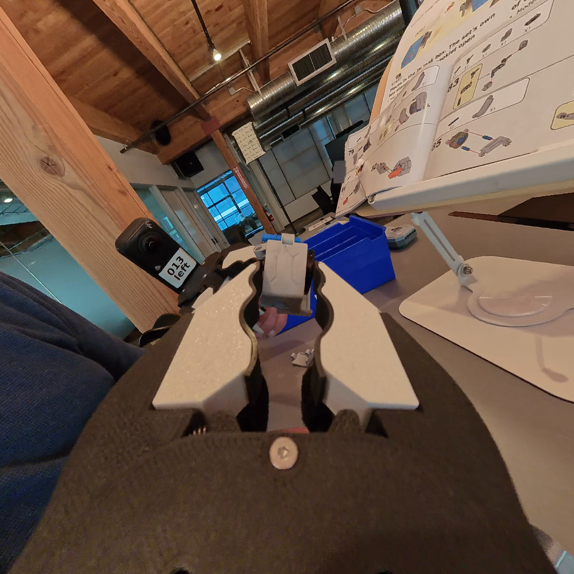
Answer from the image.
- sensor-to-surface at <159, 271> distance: 26.0 cm.
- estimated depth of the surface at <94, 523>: 4.0 cm.
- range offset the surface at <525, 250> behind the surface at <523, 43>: 16.5 cm.
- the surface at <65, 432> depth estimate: 23.4 cm.
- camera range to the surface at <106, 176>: 63.0 cm.
